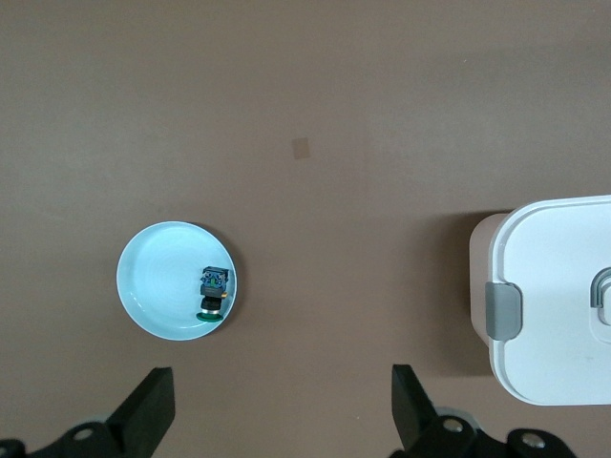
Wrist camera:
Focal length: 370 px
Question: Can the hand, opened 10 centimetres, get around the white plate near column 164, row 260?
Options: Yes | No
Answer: No

